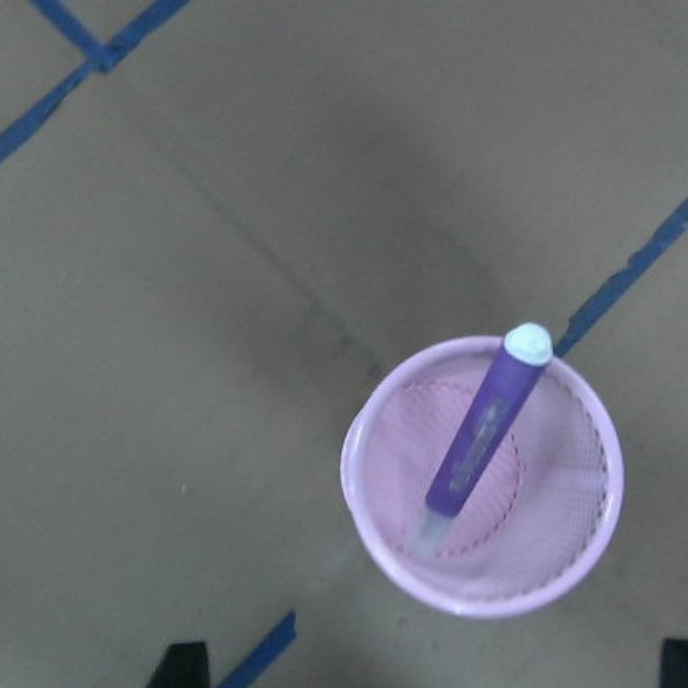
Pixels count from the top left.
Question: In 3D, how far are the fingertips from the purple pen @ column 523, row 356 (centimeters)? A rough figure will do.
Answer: Approximately 9 cm.

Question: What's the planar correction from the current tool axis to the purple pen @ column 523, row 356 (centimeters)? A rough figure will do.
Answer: 3 cm right; 6 cm up.

